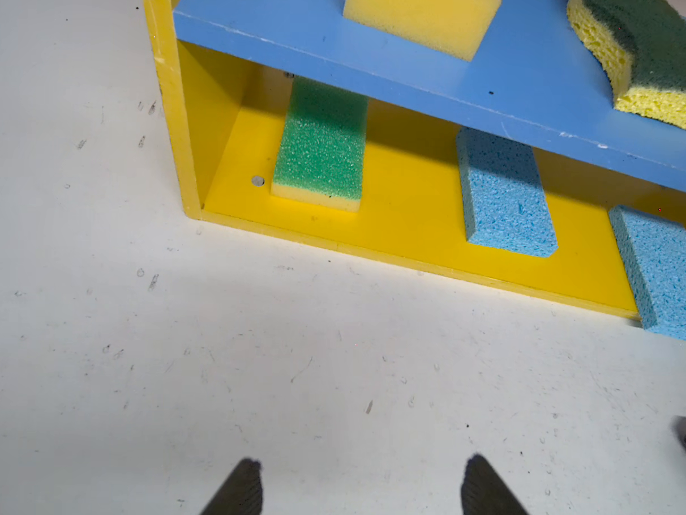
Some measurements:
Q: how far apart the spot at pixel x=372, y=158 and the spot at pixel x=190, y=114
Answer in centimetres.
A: 16.5 centimeters.
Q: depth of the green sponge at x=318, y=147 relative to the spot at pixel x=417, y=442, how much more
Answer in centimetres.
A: 5.9 centimeters.
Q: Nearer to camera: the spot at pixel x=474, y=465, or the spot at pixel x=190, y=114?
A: The spot at pixel x=474, y=465.
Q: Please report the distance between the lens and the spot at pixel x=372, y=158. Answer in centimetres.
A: 33.5 centimeters.
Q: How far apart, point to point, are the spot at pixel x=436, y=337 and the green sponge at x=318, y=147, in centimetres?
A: 16.2 centimeters.
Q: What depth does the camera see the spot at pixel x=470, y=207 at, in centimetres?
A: 31.6 centimeters.
